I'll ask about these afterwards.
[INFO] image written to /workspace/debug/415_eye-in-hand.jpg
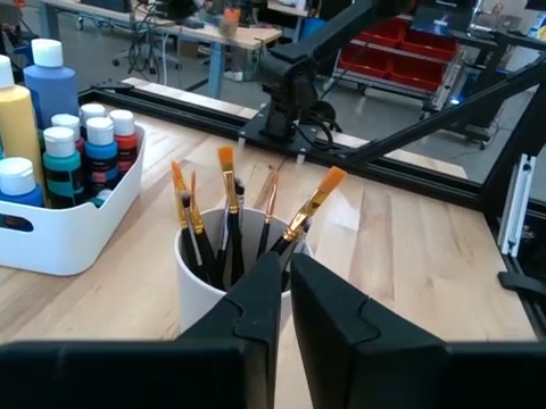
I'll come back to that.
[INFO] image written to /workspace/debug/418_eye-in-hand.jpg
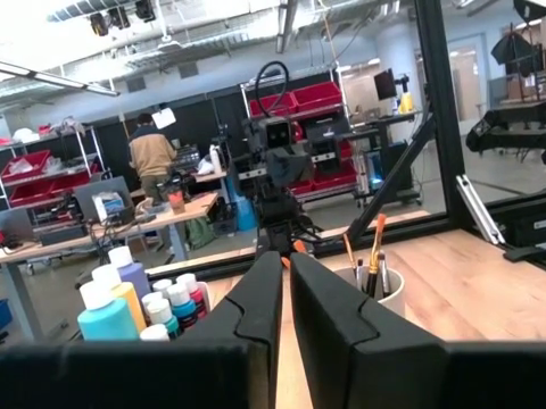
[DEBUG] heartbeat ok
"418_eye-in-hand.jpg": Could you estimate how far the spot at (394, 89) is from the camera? 163 inches
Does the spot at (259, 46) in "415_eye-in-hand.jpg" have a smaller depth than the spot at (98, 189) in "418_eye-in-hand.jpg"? yes
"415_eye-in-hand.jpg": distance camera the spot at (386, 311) 3 inches
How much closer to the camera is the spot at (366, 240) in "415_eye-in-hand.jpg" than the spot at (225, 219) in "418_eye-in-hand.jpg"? 132 inches
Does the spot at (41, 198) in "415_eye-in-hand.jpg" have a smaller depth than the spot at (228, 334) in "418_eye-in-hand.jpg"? no
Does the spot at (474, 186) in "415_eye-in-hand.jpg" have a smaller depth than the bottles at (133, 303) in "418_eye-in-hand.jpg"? no
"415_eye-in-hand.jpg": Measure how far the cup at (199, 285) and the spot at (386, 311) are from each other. 6 inches
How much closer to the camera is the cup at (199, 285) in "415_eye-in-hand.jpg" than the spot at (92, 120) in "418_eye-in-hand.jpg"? 178 inches
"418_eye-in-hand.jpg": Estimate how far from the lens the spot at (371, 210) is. 30 inches
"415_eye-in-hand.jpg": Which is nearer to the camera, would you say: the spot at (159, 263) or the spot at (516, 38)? the spot at (159, 263)
